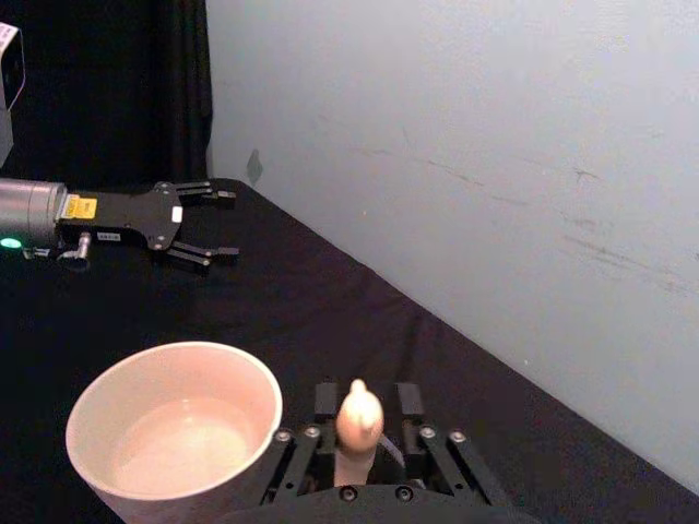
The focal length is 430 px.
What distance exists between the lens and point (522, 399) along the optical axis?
0.42 m

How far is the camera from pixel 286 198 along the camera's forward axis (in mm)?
793

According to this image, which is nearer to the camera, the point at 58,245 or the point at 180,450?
the point at 180,450

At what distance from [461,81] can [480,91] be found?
0.03m

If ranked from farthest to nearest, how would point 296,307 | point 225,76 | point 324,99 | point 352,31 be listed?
point 225,76
point 324,99
point 352,31
point 296,307

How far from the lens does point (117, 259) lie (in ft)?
1.86

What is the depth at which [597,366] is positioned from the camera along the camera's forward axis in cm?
40.5

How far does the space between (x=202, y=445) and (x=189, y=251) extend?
6.39 inches

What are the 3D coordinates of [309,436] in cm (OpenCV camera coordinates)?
(-1.1, 5.3, 13.1)

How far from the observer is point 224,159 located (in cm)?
96.8

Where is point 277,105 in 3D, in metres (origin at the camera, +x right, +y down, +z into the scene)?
(-0.120, -0.273, 0.747)

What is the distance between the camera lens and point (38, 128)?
81.2 centimetres

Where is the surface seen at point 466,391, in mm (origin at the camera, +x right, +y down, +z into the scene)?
(119, 128, 426)

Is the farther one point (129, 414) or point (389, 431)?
point (389, 431)

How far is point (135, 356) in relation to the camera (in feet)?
1.04

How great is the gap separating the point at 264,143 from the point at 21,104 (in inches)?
17.59

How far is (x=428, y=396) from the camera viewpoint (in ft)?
1.36

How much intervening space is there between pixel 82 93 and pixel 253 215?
44.1 cm

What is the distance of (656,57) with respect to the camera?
32.1cm

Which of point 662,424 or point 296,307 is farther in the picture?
point 296,307

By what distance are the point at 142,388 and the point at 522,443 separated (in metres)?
0.32

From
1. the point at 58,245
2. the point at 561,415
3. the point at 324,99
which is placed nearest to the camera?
the point at 58,245

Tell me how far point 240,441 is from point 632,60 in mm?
422
